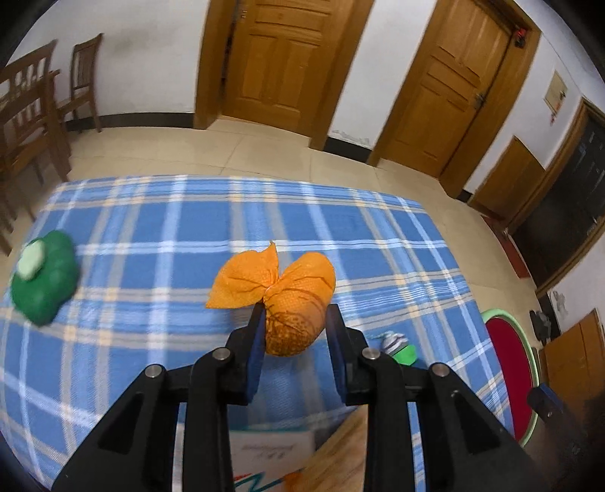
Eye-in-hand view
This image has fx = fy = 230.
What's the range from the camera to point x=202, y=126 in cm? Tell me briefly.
About 145 centimetres.

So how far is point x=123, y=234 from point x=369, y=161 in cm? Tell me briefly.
It's about 174 centimetres.

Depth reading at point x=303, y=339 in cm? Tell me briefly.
Roughly 11 centimetres from the viewpoint.

